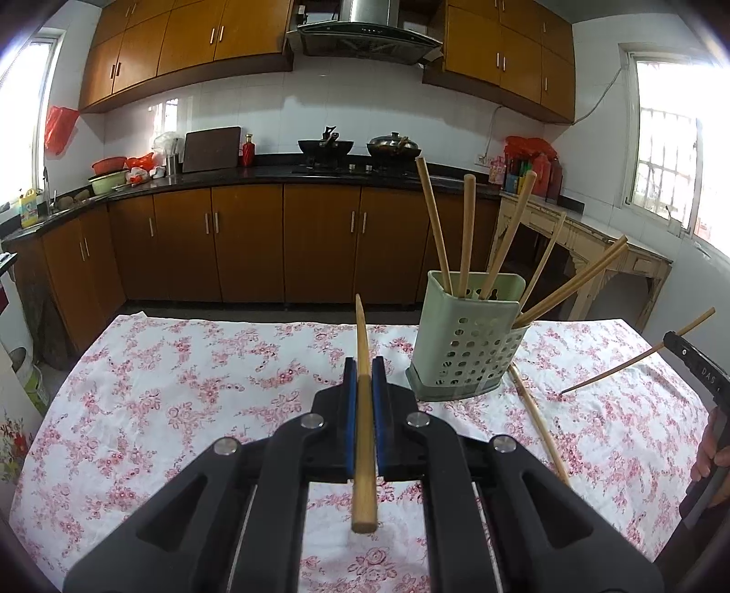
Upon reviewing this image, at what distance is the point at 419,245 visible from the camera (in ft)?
4.884

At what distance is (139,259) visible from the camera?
127.1 cm

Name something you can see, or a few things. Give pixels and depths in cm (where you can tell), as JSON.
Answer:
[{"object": "tablecloth", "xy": [183, 392], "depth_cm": 27.4}, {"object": "pale green perforated holder", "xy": [466, 347], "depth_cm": 27.9}, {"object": "wooden chopstick", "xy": [364, 411]}]

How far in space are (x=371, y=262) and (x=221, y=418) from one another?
1306 mm

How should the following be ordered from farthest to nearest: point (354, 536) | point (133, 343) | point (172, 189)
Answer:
point (172, 189) > point (133, 343) > point (354, 536)

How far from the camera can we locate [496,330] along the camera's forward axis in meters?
0.270

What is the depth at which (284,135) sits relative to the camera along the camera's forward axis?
1.583 m

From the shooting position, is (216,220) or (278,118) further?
(278,118)

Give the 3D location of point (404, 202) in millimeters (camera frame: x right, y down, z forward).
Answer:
(208, -486, 1364)

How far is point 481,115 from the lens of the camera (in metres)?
1.637

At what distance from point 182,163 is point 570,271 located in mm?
2591

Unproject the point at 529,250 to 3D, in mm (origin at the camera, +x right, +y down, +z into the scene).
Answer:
(1059, -301, 1555)

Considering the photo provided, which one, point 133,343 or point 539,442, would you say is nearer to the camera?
point 539,442

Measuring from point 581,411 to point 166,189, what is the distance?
1754mm

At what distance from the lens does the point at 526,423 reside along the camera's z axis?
0.283 m

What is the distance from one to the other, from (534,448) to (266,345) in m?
0.377

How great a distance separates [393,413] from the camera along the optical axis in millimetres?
82

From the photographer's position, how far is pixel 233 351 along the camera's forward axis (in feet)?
1.166
